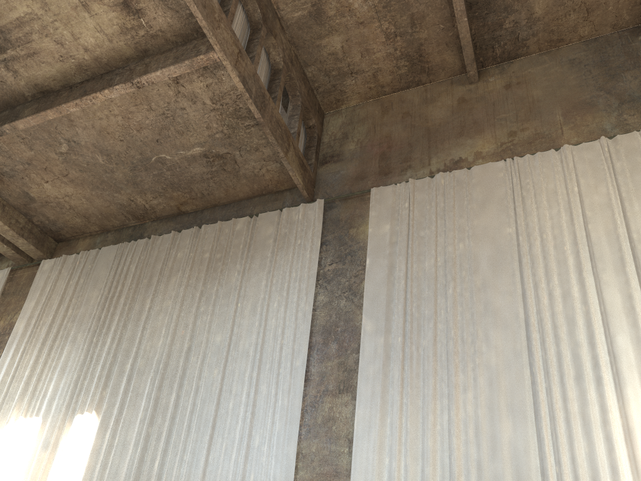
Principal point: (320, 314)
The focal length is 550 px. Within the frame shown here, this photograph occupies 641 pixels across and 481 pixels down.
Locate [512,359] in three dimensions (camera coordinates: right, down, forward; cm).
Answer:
(272, 64, 779)

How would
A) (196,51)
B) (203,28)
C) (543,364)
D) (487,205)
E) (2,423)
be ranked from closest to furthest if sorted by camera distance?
(543,364) < (203,28) < (196,51) < (487,205) < (2,423)

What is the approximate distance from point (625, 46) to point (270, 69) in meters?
6.70

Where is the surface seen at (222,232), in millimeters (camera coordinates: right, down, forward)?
(-2080, -1759, 11679)

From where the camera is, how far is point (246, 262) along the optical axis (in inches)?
432

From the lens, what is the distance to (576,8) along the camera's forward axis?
10.2 metres

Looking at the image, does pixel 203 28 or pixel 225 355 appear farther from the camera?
pixel 225 355

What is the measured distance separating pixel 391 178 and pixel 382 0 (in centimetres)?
329

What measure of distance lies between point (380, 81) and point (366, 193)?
286 cm

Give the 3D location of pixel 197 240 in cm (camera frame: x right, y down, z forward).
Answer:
(-264, -161, 1182)

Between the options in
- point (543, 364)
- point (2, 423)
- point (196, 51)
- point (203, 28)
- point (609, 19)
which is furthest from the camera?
point (2, 423)

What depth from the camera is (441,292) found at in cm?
884

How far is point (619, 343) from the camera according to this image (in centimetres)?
732

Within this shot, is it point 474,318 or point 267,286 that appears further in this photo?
point 267,286

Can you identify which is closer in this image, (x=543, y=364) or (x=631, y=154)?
(x=543, y=364)

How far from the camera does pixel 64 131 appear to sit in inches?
432

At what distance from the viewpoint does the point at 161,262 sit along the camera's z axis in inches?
471

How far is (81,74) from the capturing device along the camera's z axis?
9.78 metres

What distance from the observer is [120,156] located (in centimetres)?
1143

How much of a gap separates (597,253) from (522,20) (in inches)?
207

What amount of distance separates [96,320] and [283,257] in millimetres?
4411

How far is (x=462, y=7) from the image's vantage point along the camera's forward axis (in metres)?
9.99

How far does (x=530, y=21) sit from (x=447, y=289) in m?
5.76
